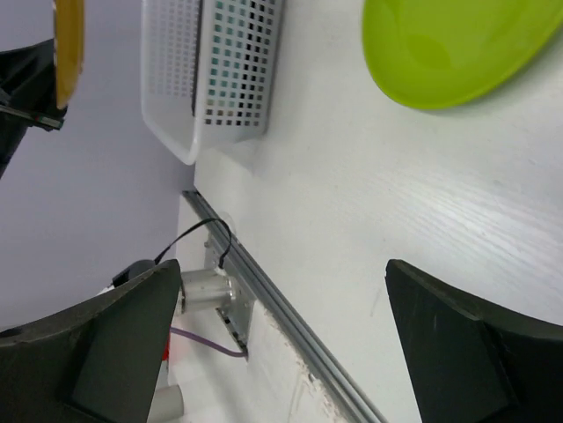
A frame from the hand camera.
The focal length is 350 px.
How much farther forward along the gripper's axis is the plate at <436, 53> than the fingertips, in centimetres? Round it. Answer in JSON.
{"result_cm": 15}
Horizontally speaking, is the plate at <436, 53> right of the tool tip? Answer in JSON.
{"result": true}
